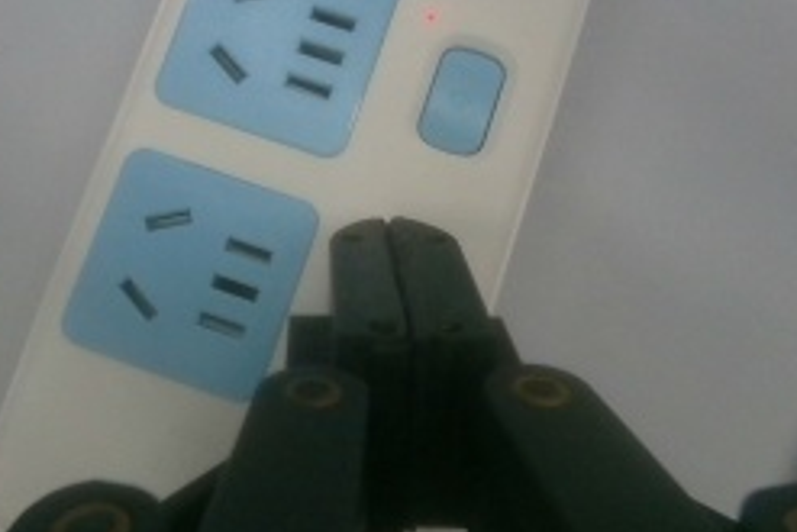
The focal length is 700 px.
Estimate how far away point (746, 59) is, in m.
0.15
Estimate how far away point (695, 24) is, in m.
0.15
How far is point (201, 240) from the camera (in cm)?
11.5
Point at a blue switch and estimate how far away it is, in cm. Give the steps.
Location: (469, 75)
Edge pixels: (446, 148), (478, 53)
Size in pixels = sqrt((478 - 446)^2 + (148 - 53)^2) = 100 px
Physical size: about 1.7 cm
Depth = focal length * physical size / size in pixels = 700 * 1.7 / 100 = 11.9 cm
